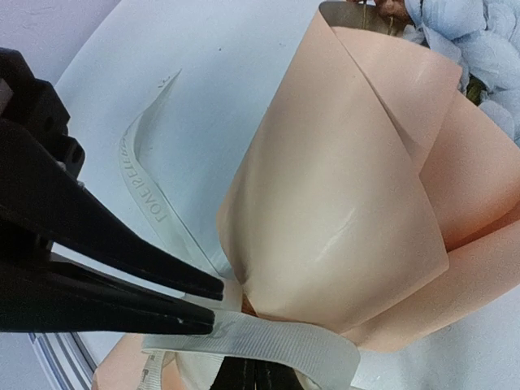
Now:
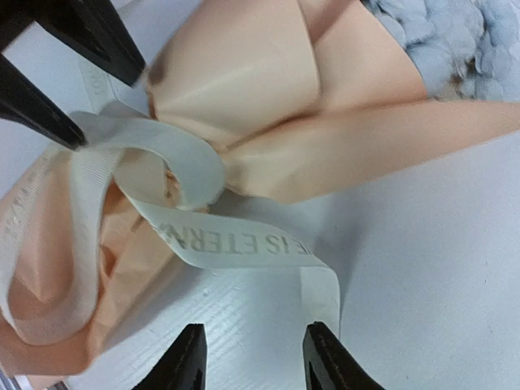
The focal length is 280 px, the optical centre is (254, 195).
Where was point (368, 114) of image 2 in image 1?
[488, 245]
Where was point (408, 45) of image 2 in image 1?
[516, 131]
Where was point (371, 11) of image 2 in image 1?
[463, 85]
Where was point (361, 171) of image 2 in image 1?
[481, 303]
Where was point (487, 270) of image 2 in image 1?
out of view
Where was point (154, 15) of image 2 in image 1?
[189, 107]
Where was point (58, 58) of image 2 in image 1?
[102, 175]
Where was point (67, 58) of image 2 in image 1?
[111, 175]
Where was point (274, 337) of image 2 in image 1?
out of view
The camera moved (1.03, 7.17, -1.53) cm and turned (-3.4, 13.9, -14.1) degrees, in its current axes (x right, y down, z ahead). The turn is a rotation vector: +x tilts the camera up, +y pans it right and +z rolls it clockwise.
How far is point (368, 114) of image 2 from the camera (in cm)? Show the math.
Same point in image 1: (488, 245)
Lens distortion: too large to triangulate
Depth ≈ 11.9 cm
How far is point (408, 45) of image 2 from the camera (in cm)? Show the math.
Same point in image 1: (516, 131)
Lens distortion: too large to triangulate
Depth ≈ 11.7 cm
